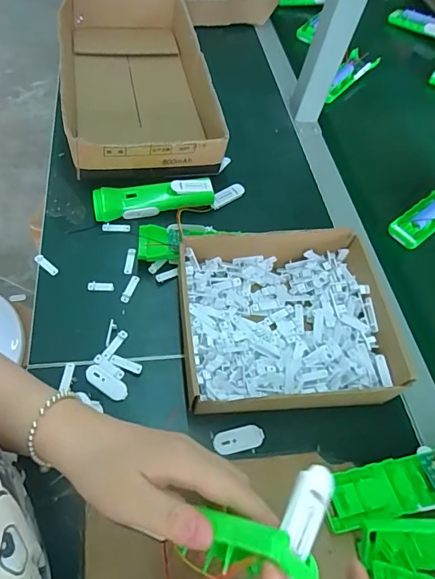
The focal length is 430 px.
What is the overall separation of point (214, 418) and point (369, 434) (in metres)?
0.155

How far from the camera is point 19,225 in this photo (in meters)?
1.363

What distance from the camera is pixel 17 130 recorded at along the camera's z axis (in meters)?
1.587

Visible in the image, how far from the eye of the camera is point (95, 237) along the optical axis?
1.777 ft

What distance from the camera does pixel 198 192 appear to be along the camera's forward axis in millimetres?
562

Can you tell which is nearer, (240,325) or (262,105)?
(240,325)

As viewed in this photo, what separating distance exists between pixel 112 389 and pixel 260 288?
0.206m

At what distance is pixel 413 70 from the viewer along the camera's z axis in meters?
0.935

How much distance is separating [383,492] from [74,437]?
0.287 m

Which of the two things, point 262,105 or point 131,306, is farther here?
point 262,105

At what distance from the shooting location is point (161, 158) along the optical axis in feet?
1.808

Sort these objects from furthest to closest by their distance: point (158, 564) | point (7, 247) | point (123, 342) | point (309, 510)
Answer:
point (7, 247), point (123, 342), point (158, 564), point (309, 510)

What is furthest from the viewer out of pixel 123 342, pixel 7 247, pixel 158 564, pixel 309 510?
pixel 7 247

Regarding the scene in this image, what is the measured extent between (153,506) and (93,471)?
48mm

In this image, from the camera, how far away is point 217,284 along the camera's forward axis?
51.2 centimetres

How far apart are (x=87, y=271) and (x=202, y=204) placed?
7.11 inches

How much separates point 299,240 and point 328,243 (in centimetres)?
3.6

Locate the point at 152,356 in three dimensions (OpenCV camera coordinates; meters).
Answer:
(-0.077, 0.070, 0.484)

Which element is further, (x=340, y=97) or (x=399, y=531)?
(x=340, y=97)

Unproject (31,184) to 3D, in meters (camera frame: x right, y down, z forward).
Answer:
(-0.688, -0.389, 1.437)

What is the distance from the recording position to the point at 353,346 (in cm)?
48.6

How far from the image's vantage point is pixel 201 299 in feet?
1.619

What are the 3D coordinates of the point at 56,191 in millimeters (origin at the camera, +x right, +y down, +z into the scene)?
(-232, -142, 566)
